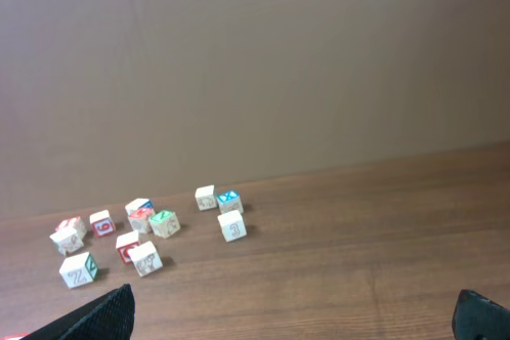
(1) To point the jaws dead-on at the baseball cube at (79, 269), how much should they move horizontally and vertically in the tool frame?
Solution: left 27.7 cm, then down 20.5 cm
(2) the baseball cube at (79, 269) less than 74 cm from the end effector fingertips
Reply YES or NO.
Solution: YES
